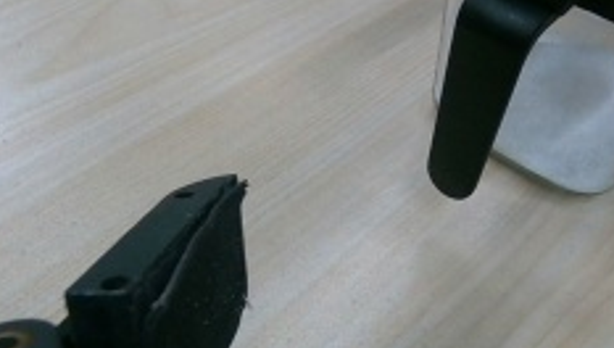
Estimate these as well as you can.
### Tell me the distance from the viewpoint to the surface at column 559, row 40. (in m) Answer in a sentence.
Looking through the camera, the surface at column 559, row 40 is about 0.138 meters away.

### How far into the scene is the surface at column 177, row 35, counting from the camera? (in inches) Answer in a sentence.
Measured from the camera, the surface at column 177, row 35 is 9.2 inches away.

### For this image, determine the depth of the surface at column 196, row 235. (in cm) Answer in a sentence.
The surface at column 196, row 235 is at a depth of 8.3 centimeters.

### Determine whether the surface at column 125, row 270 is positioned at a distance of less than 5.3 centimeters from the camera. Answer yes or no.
No.

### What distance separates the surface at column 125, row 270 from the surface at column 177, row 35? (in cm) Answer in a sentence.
As the crow flies, the surface at column 125, row 270 to the surface at column 177, row 35 is 17.6 centimeters.

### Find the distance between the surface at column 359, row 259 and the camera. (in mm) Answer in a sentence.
From the viewpoint of this photo, the surface at column 359, row 259 is 165 millimeters away.

